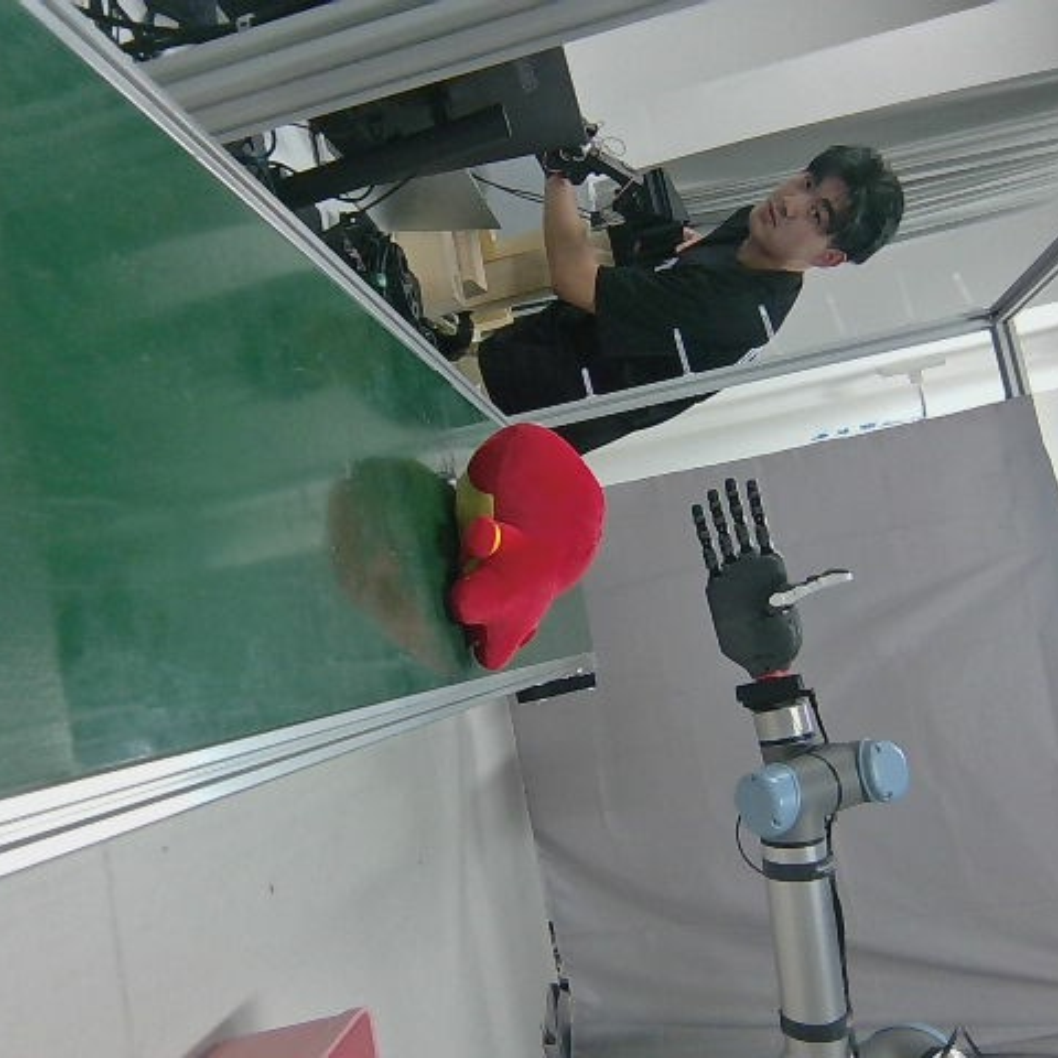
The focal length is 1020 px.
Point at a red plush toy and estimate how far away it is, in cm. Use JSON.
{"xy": [532, 508], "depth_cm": 77.3}
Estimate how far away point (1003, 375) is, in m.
1.628
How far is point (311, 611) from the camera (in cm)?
46.8
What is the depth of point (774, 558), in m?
1.355
